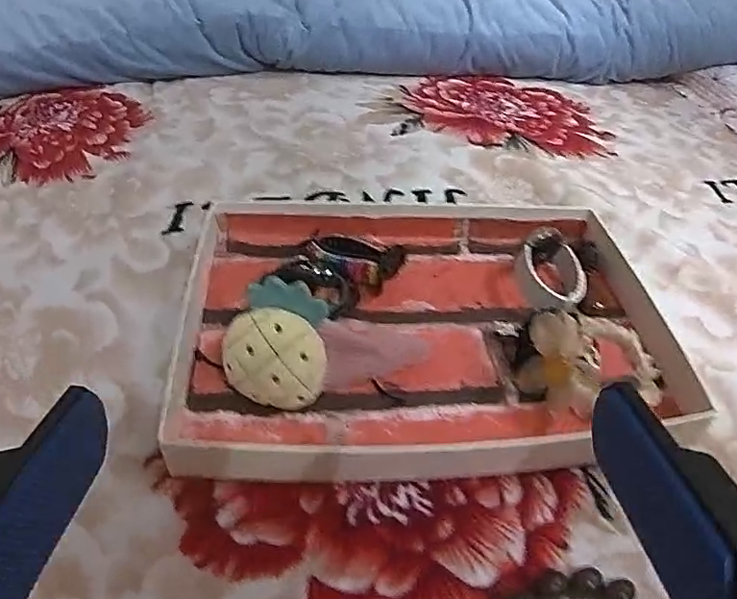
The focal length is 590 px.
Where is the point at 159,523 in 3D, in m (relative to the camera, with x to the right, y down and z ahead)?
(-0.108, 0.121, 0.287)

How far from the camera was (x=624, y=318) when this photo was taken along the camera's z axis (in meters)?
0.437

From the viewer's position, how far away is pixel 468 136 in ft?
2.156

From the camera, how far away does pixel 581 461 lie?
12.95 inches

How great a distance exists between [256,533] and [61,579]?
0.106 metres

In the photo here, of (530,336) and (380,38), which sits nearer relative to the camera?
(530,336)

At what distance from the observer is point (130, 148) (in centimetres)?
60.2

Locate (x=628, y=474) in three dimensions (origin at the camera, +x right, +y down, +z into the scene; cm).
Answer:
(4.7, 3.3, 9.8)

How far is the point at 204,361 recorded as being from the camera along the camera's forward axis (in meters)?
0.375

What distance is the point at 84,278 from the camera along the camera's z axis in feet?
1.406

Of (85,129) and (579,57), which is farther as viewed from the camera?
(579,57)

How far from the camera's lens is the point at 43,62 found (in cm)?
68.3

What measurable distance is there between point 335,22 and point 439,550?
695 millimetres

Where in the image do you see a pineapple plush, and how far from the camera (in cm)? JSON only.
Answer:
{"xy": [274, 355], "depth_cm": 32.7}

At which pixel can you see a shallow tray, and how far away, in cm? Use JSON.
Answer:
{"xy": [346, 462], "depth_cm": 30.3}

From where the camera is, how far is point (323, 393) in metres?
0.365

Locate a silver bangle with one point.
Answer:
(556, 267)

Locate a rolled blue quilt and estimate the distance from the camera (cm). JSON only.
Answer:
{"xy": [290, 24], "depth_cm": 74.5}

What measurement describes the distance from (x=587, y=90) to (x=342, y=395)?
0.703 m

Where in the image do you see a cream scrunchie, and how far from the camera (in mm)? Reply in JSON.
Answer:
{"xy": [568, 359], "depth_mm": 340}

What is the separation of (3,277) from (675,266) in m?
0.571

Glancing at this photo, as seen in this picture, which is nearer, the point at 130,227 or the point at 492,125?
the point at 130,227
